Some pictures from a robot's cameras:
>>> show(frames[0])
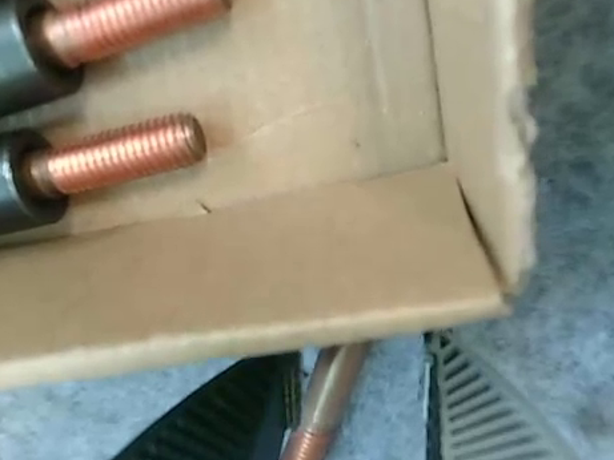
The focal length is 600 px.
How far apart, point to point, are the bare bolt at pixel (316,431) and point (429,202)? 6.6 cm
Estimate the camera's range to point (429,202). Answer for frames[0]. 10.0 cm
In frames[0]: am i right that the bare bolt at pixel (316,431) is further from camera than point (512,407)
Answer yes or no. Yes
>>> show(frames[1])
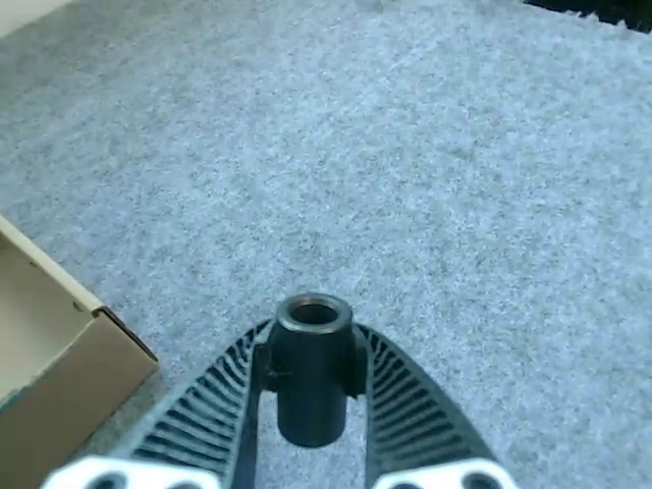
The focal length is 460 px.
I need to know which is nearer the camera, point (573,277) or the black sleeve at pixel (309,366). The black sleeve at pixel (309,366)
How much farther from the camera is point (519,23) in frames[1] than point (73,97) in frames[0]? 21.9 cm
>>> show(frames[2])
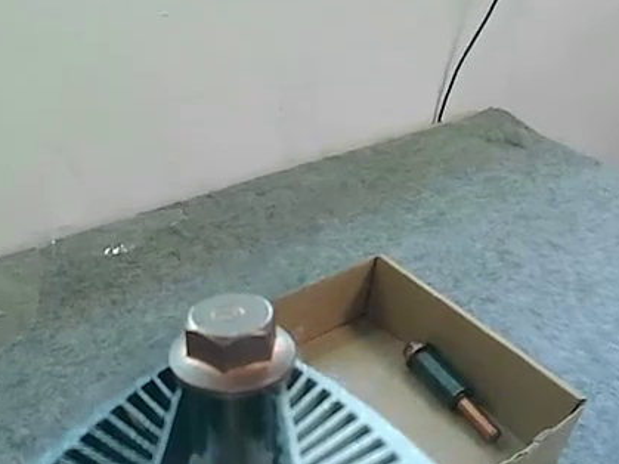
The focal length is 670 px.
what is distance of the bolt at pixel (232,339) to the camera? 11.0 cm
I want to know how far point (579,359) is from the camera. 44.7 cm
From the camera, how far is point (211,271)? 49.5 cm
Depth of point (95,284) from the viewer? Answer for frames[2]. 47.0 cm
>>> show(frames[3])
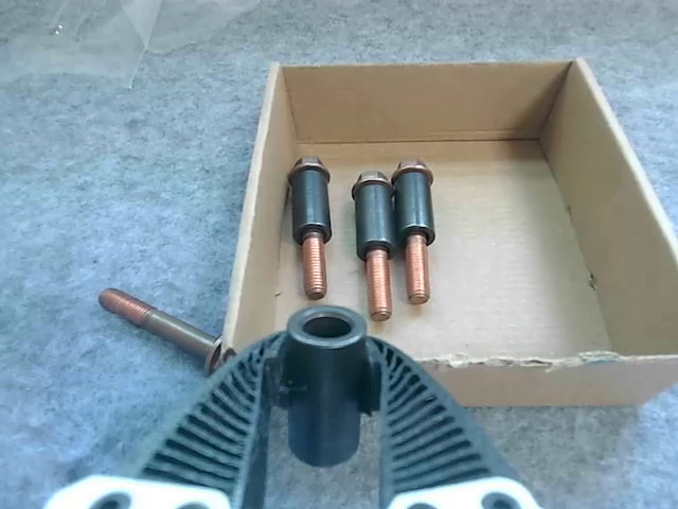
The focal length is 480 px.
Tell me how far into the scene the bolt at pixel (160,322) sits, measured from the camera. 20.0 cm
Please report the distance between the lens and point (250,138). 27.7 cm
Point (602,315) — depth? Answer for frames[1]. 19.7 cm
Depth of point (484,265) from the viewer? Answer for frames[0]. 7.7 cm
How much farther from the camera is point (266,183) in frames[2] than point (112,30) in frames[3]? 26.2 cm
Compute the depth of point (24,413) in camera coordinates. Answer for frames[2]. 36.9 cm
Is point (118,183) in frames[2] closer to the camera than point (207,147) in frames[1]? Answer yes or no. No
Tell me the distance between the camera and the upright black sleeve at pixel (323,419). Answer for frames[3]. 11.8 cm
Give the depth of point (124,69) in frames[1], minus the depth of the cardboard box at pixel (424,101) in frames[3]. 9.5 cm
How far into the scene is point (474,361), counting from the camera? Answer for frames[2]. 39.9 cm
